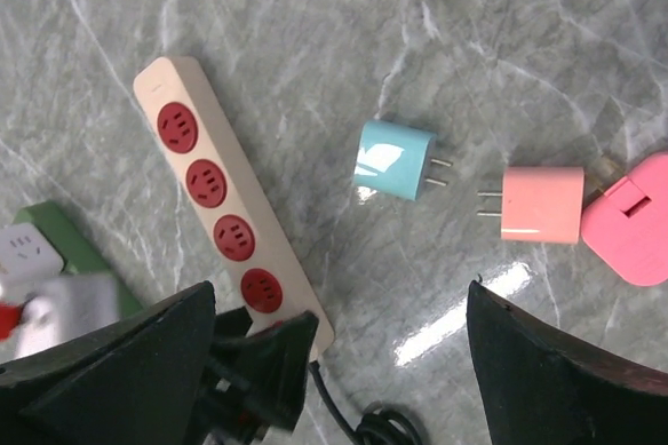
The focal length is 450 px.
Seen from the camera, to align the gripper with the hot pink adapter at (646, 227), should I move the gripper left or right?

right

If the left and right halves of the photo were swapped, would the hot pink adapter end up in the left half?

yes

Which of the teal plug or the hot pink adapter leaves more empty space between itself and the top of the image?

the hot pink adapter

